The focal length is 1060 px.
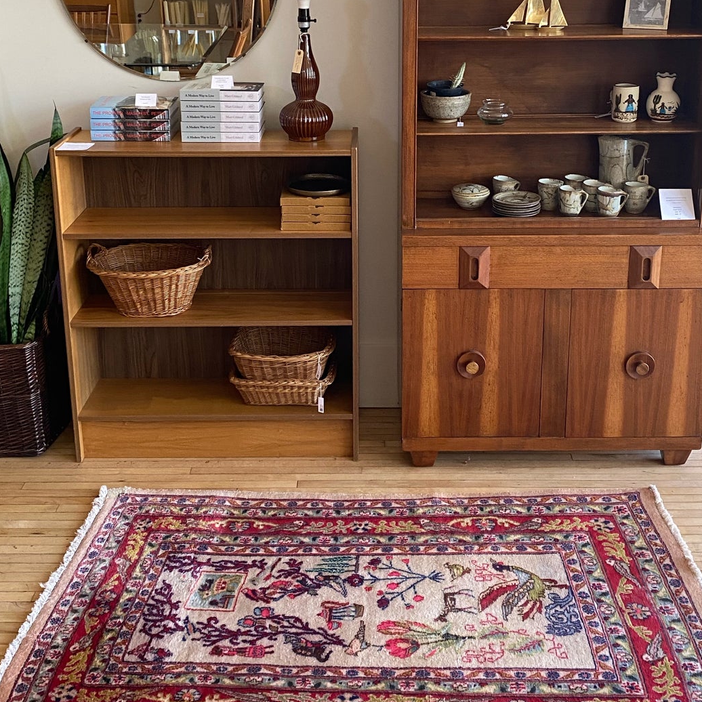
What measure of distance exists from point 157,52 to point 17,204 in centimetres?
64

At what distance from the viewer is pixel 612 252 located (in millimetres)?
3030

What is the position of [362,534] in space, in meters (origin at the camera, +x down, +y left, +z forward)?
(0.49, -0.03, 2.86)

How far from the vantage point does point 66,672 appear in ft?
7.75

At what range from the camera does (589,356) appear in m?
3.13

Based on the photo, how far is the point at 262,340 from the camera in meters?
3.45

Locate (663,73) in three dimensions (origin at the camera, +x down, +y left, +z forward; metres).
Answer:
(-0.84, -0.94, 3.16)

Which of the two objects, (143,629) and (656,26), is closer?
(143,629)

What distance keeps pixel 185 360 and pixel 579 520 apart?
56.1 inches

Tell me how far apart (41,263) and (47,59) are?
647 millimetres

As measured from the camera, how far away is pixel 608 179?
323 centimetres

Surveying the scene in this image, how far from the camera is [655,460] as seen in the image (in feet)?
10.8

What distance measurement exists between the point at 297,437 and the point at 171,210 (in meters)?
0.82

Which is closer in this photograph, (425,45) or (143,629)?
(143,629)

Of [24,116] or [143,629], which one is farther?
[24,116]

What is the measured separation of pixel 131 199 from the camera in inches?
134

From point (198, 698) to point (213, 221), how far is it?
4.86ft

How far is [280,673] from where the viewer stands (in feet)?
7.69

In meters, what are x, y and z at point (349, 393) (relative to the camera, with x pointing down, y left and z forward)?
(0.14, 0.00, 3.43)

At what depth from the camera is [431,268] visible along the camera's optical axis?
305cm

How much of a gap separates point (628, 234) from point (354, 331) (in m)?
0.85
